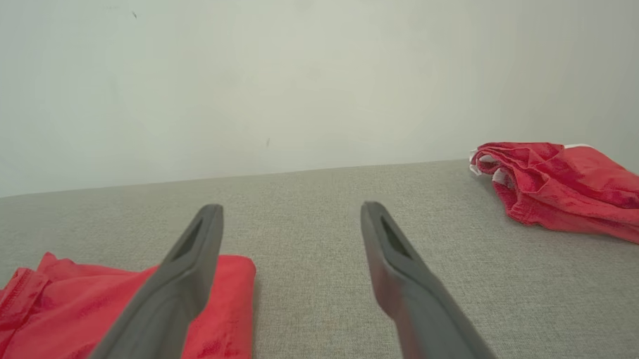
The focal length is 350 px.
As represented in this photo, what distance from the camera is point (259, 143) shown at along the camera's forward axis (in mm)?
650

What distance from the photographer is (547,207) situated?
297mm

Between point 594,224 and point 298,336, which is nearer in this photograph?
point 298,336

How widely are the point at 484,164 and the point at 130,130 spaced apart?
0.607 meters

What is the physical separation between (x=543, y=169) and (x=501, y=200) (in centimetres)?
6.1

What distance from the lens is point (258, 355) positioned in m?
0.217

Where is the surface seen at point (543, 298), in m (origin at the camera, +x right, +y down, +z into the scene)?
(0.157, 0.083, 0.242)

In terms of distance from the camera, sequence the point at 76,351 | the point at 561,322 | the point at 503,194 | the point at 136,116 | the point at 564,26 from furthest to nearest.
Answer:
1. the point at 136,116
2. the point at 564,26
3. the point at 503,194
4. the point at 561,322
5. the point at 76,351

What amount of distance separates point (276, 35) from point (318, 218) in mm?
363

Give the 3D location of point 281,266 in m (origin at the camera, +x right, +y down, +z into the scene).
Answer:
(-0.033, 0.074, 0.290)

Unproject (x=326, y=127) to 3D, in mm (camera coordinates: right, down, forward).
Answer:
(11, -94, 632)

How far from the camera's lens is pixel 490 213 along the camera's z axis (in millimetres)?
340

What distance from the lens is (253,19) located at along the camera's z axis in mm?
573

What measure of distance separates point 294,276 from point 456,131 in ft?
1.505

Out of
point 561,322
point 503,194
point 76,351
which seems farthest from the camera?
point 503,194

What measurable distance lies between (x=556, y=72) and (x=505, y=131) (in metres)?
0.113

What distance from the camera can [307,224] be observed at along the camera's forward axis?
34.5 cm

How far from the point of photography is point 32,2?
57.8 cm

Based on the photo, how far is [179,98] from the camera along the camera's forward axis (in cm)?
62.6

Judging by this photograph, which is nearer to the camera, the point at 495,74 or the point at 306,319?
the point at 306,319

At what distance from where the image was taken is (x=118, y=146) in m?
0.667

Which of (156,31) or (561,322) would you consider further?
(156,31)

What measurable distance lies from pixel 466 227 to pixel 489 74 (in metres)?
0.367
